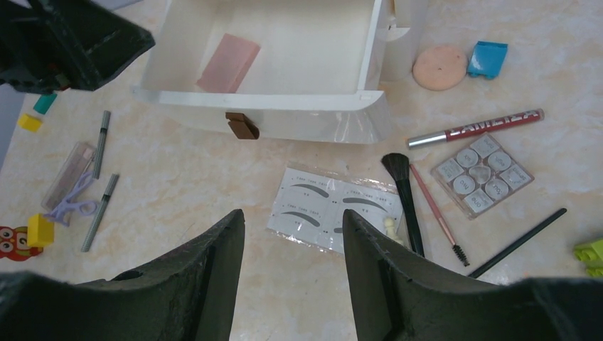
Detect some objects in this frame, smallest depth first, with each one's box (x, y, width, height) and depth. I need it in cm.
- black pencil: [468, 208, 99, 70], 29.4 cm
- clear eyeshadow palette: [431, 134, 103, 86], 30.8 cm
- red lip gloss tube: [407, 109, 138, 40], 30.8 cm
- white drawer box: [134, 0, 293, 144], 32.4 cm
- black makeup brush: [381, 153, 44, 104], 34.1 cm
- pink round sponge: [412, 45, 56, 46], 35.5 cm
- pink rectangular block: [196, 33, 64, 60], 35.8 cm
- clear plastic case: [268, 164, 134, 90], 37.6 cm
- gray pen: [81, 174, 38, 78], 49.8 cm
- purple scissors: [44, 172, 54, 55], 50.7 cm
- gray pen: [92, 110, 19, 70], 54.5 cm
- clear plastic case: [41, 142, 55, 70], 54.8 cm

